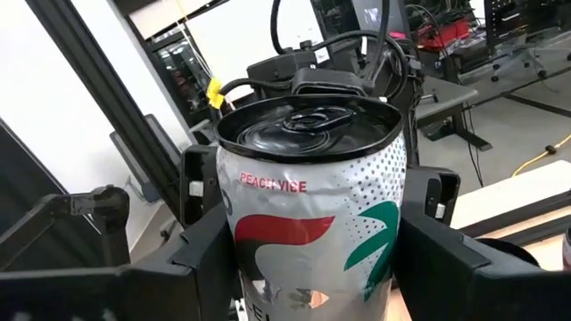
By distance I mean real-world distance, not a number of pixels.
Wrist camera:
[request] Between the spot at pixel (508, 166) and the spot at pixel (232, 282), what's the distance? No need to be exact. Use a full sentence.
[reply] The Euclidean distance from the spot at pixel (508, 166) to the spot at pixel (232, 282) measures 2.4 m.
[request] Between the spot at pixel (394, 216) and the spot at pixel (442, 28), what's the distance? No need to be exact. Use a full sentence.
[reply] The Euclidean distance from the spot at pixel (394, 216) to the spot at pixel (442, 28) measures 2.8 m.
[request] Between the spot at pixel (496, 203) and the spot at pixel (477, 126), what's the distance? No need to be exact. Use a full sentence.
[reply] The Euclidean distance from the spot at pixel (496, 203) to the spot at pixel (477, 126) measures 2.2 m.
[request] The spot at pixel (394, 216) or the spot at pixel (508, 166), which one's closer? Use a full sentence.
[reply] Of the spot at pixel (508, 166) and the spot at pixel (394, 216), the camera is closer to the spot at pixel (394, 216).
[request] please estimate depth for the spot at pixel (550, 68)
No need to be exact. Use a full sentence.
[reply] Seen from the camera, the spot at pixel (550, 68) lies at a depth of 2.8 m.
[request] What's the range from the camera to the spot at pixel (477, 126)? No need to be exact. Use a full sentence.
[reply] The camera sees the spot at pixel (477, 126) at a depth of 2.5 m.
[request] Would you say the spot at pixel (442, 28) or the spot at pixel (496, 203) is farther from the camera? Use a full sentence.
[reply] Measured from the camera, the farther of the spot at pixel (442, 28) and the spot at pixel (496, 203) is the spot at pixel (442, 28).
